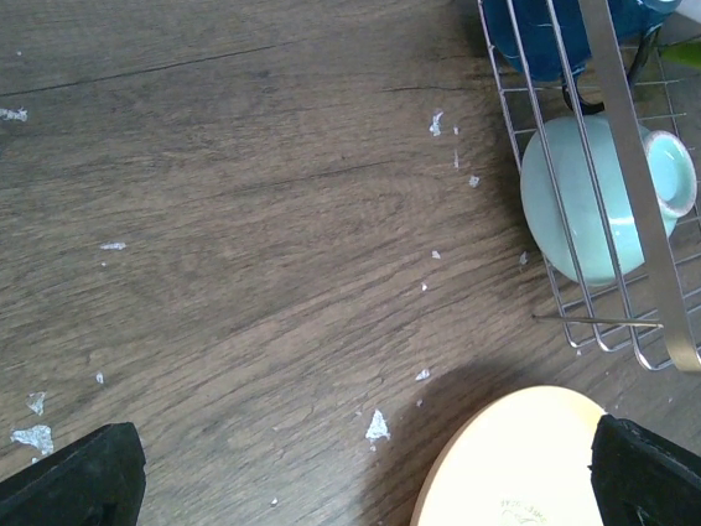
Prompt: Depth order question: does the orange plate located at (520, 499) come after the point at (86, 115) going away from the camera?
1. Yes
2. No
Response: 1. Yes

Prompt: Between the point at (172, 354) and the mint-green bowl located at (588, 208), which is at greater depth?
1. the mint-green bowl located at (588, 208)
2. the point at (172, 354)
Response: 1. the mint-green bowl located at (588, 208)

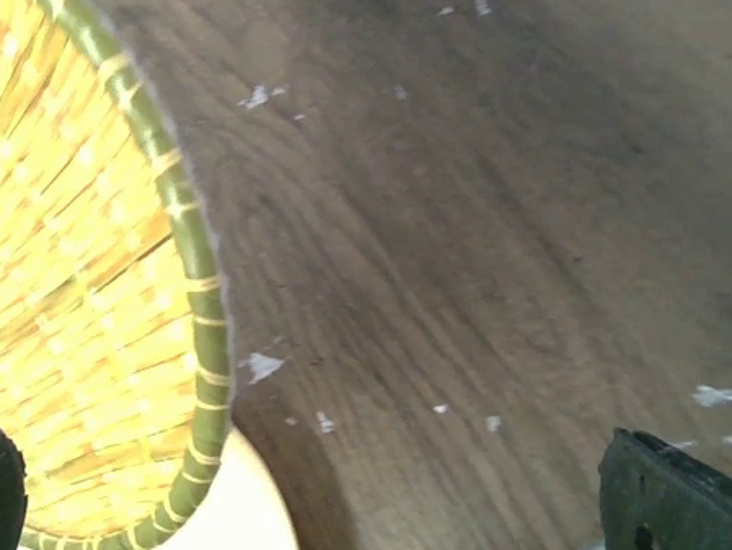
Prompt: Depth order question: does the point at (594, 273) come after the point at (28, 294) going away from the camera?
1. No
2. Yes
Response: 2. Yes

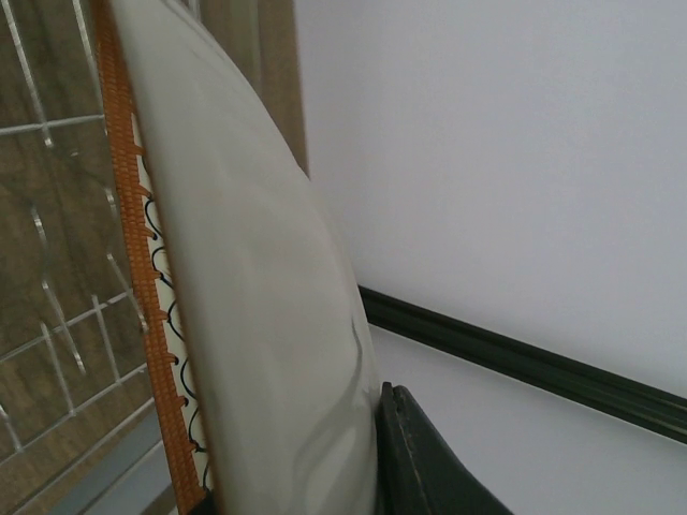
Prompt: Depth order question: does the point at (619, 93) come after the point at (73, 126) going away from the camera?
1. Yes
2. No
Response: 1. Yes

